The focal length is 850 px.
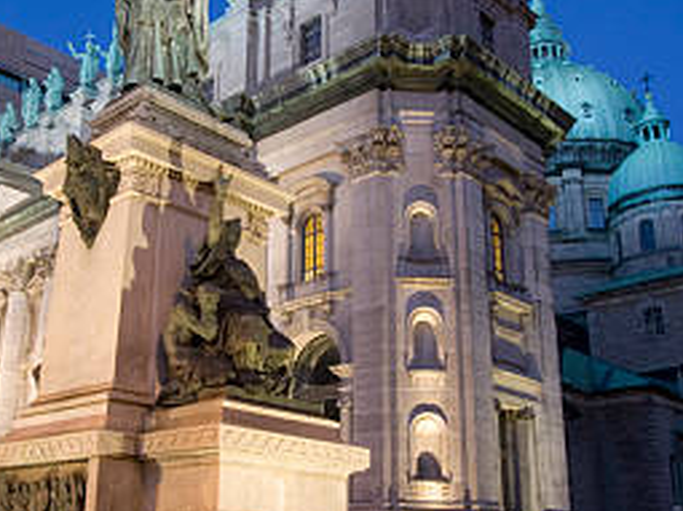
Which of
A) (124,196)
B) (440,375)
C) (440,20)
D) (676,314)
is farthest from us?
(676,314)

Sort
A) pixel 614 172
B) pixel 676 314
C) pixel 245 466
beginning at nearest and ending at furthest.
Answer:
1. pixel 245 466
2. pixel 676 314
3. pixel 614 172

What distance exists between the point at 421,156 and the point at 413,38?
17.5ft

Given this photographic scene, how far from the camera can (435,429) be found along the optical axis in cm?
2941

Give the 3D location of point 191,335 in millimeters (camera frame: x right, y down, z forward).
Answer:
(-1827, 976, 10163)

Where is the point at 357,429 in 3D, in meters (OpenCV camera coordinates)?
(0.52, 6.04, 29.27)

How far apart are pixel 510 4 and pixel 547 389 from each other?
17.8 metres

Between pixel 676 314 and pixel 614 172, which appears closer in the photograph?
pixel 676 314

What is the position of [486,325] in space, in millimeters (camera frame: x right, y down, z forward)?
(5164, 2558, 31268)

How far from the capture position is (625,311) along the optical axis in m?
52.9

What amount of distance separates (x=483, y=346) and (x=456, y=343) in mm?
1183

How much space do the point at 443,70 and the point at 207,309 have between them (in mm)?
25246

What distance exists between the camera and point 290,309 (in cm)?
3301

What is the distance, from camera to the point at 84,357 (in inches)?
411

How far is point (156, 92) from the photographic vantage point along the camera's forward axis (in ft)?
38.4

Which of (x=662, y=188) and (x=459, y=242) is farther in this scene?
(x=662, y=188)

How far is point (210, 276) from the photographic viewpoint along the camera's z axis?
1070 cm

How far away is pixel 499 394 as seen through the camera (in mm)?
32157

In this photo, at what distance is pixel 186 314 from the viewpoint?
1024cm

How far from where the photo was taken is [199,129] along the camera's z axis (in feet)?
39.3

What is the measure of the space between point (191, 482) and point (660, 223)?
172 feet

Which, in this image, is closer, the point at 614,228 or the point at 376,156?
the point at 376,156

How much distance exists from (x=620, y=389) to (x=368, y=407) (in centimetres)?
1686
